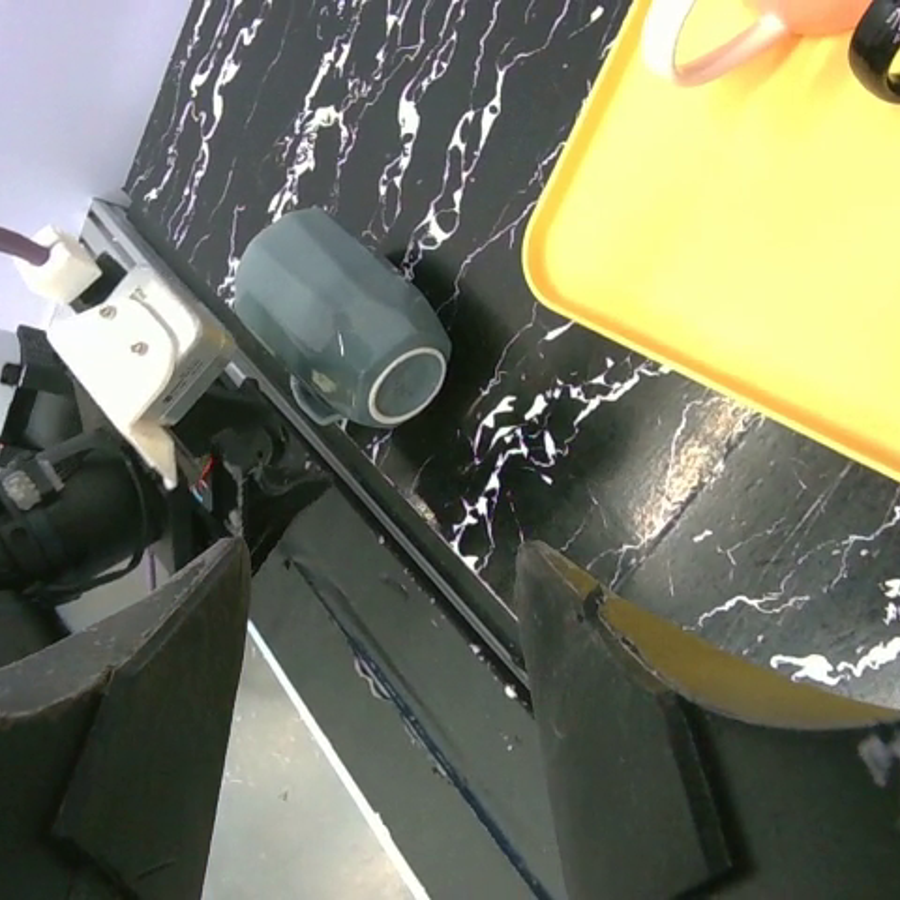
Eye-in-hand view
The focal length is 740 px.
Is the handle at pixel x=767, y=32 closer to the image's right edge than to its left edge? Yes.
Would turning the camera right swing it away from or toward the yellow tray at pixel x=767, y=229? Toward.
